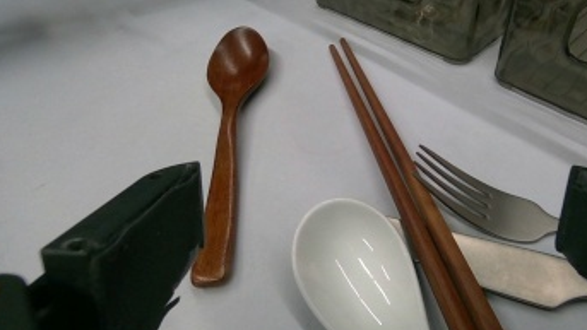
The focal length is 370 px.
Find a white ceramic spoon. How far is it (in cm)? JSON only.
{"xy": [356, 277], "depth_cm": 13.3}
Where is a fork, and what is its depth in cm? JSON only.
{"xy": [509, 218], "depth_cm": 15.7}
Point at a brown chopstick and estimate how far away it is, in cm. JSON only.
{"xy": [471, 294], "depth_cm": 12.6}
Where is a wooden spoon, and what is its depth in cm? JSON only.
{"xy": [240, 57], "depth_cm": 23.9}
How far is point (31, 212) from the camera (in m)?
0.192
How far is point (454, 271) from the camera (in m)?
0.133
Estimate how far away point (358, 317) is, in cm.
12.5
